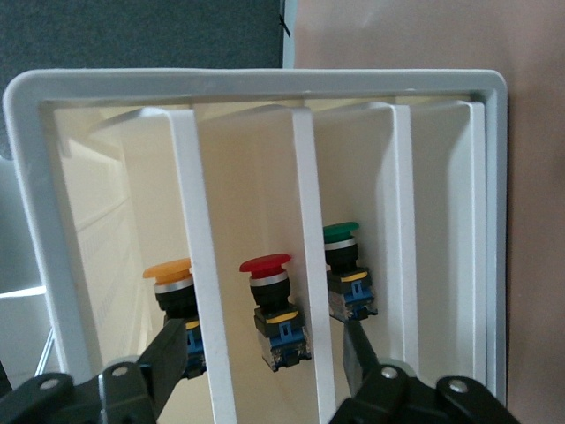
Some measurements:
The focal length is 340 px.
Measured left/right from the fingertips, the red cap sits 0.2 inches to the left.
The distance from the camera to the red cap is 9.6 inches.
